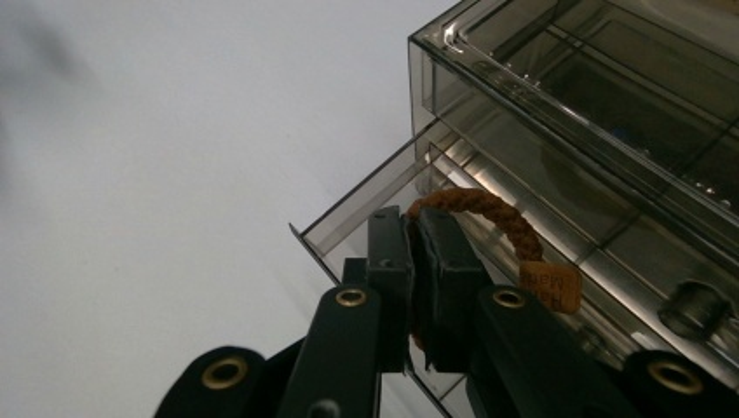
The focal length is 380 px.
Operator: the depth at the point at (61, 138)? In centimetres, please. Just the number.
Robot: 27.1
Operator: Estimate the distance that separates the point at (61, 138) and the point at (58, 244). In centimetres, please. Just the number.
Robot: 8.8
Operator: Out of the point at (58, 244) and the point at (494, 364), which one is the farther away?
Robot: point at (58, 244)
